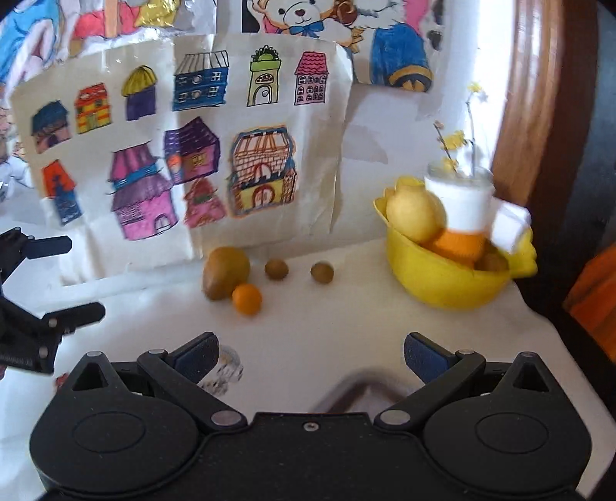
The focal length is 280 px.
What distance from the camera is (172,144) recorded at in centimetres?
24.8

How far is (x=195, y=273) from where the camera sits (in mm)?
354

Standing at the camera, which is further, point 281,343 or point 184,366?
point 281,343

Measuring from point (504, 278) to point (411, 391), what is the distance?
0.15 metres

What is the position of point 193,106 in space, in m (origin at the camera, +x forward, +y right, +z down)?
(0.235, -0.116, -0.155)

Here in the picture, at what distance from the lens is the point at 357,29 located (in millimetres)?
238

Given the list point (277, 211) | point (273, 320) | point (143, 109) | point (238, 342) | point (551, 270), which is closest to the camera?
point (143, 109)

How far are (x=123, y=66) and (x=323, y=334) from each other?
34.2 centimetres

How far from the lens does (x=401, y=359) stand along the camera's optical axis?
0.28 metres

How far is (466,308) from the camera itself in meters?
0.31

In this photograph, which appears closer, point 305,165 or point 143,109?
point 143,109

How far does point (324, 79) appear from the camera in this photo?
0.27 meters

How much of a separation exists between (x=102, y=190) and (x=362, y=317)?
32.6 cm

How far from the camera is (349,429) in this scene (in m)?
0.05

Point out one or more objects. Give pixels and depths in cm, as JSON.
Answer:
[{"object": "yellow bowl", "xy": [447, 281], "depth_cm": 27.8}, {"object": "brownish-yellow fruit", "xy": [225, 273], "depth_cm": 31.4}]

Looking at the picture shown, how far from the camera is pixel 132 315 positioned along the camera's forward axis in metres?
0.30

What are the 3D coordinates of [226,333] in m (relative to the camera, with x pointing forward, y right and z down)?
(0.299, -0.092, 0.075)

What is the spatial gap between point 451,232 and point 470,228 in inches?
0.88
